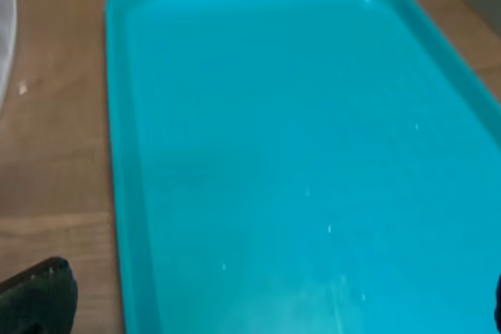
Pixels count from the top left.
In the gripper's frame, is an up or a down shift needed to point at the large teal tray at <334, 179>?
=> down
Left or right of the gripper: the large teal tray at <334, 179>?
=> right
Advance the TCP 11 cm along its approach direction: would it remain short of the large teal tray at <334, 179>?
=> yes
